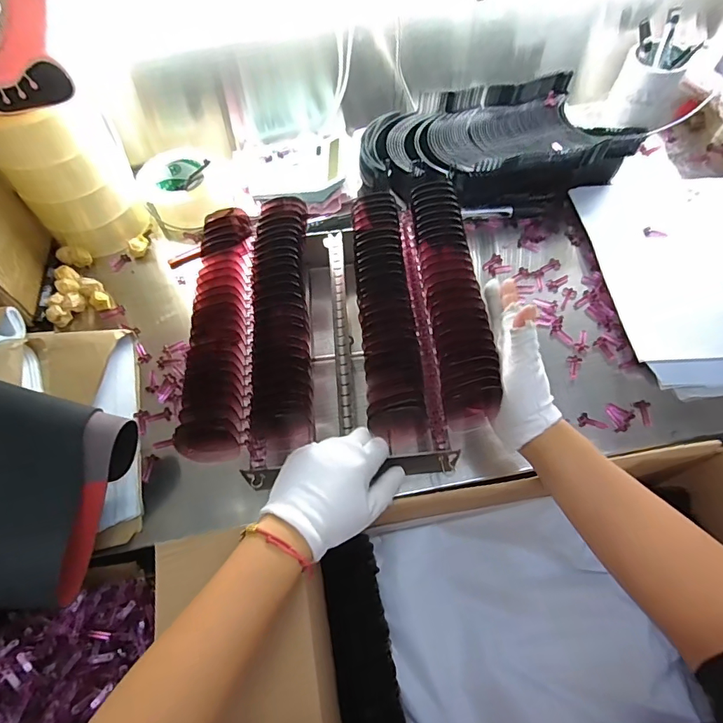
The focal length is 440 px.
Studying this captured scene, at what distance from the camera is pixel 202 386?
0.414 meters

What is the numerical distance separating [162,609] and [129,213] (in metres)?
0.544

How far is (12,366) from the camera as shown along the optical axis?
0.469 m

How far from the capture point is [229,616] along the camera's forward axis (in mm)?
267

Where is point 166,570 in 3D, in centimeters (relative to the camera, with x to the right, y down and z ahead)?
(-17.4, 18.8, 37.0)

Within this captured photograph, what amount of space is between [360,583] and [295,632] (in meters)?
0.108

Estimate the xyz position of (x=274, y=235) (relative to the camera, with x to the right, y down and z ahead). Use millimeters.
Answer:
(-94, -131, 487)

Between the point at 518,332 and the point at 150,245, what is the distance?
1.816 feet

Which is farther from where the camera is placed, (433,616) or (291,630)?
(433,616)

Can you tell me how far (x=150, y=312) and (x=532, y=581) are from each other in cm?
62.8

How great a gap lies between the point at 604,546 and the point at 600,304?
12.83 inches

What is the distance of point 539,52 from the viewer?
0.772 meters

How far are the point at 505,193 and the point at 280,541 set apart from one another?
579 millimetres

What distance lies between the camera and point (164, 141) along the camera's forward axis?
0.774 m

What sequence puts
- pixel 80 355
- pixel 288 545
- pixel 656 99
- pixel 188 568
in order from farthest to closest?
pixel 656 99, pixel 80 355, pixel 188 568, pixel 288 545

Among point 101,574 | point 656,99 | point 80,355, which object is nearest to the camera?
point 101,574

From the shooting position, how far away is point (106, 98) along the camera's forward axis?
73.1 centimetres

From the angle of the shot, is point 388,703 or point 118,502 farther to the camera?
point 118,502

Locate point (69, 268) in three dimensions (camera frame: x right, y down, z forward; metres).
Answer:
(-0.404, -0.123, 0.620)

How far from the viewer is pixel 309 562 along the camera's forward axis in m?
0.321

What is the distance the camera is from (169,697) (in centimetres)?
22.6

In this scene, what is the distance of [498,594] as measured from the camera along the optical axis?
1.482ft

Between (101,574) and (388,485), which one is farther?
(101,574)
